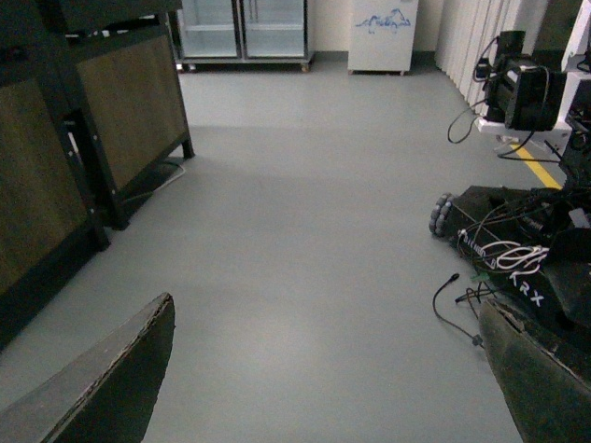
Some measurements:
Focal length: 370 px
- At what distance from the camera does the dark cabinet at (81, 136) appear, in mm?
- About 1137 millimetres from the camera.
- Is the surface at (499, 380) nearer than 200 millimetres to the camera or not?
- yes
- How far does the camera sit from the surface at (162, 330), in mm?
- It's 89 millimetres away.
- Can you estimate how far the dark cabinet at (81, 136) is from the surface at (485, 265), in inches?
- Around 48.0 inches.
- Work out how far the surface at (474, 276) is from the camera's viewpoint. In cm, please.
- 101.6 centimetres from the camera.
